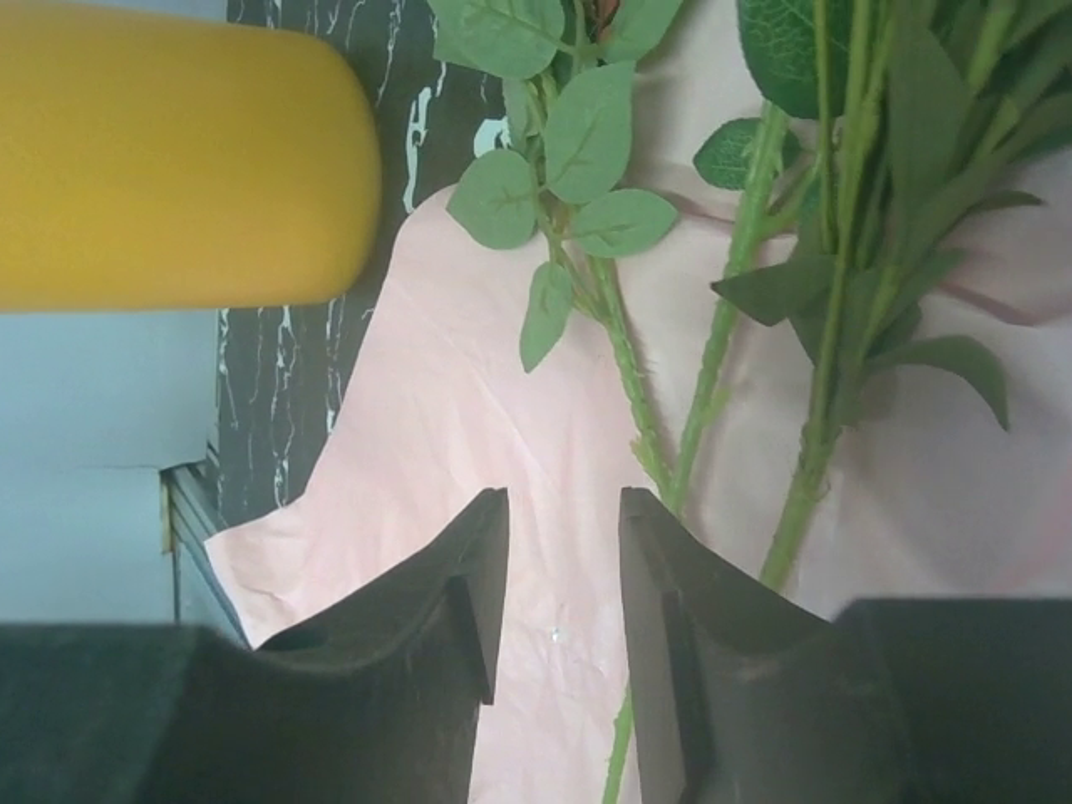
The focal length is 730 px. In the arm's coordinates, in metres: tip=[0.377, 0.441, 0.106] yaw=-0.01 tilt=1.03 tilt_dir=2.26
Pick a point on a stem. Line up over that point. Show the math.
Stem: pixel (766, 151)
Spot straight below the gripper: (757, 448)
Error right in the picture ~ 0.009 m
Error up in the picture ~ 0.074 m
Picture right, in the arm's axes = (cos(yaw), sin(yaw)) = (cos(-0.01), sin(-0.01)) = (1.000, -0.010)
Picture up, in the arm's axes = (-sin(yaw), cos(yaw)) = (0.010, 1.000)
Move = error right * picture right + error up * picture up = 0.009 * (1.000, -0.010) + 0.074 * (0.010, 1.000) = (0.010, 0.074) m
Target = tip + move = (0.377, 0.441) + (0.010, 0.074) = (0.387, 0.515) m
Distance to move = sqrt(0.010**2 + 0.074**2) = 0.075 m
Lined up before moving (within 0.02 m)? 0.075 >= 0.02, so no
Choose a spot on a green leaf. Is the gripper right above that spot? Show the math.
Green leaf: pixel (494, 196)
Spot straight below the gripper: (757, 448)
Error right in the picture ~ -0.089 m
Error up in the picture ~ 0.073 m
Picture right, in the arm's axes = (cos(yaw), sin(yaw)) = (cos(-0.01), sin(-0.01)) = (1.000, -0.010)
Picture up, in the arm's axes = (-sin(yaw), cos(yaw)) = (0.010, 1.000)
Move = error right * picture right + error up * picture up = -0.089 * (1.000, -0.010) + 0.073 * (0.010, 1.000) = (-0.088, 0.074) m
Target = tip + move = (0.377, 0.441) + (-0.088, 0.074) = (0.289, 0.515) m
Distance to move = sqrt((-0.088)**2 + 0.074**2) = 0.115 m
Lined up (within 0.02 m)? 0.115 >= 0.02, so no
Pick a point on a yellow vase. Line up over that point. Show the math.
Yellow vase: pixel (119, 158)
Spot straight below the gripper: (757, 448)
Error right in the picture ~ -0.188 m
Error up in the picture ~ 0.089 m
Picture right, in the arm's axes = (cos(yaw), sin(yaw)) = (cos(-0.01), sin(-0.01)) = (1.000, -0.010)
Picture up, in the arm's axes = (-sin(yaw), cos(yaw)) = (0.010, 1.000)
Move = error right * picture right + error up * picture up = -0.188 * (1.000, -0.010) + 0.089 * (0.010, 1.000) = (-0.187, 0.091) m
Target = tip + move = (0.377, 0.441) + (-0.187, 0.091) = (0.190, 0.532) m
Distance to move = sqrt((-0.187)**2 + 0.091**2) = 0.208 m
Lined up before moving (within 0.02 m)? 0.208 >= 0.02, so no
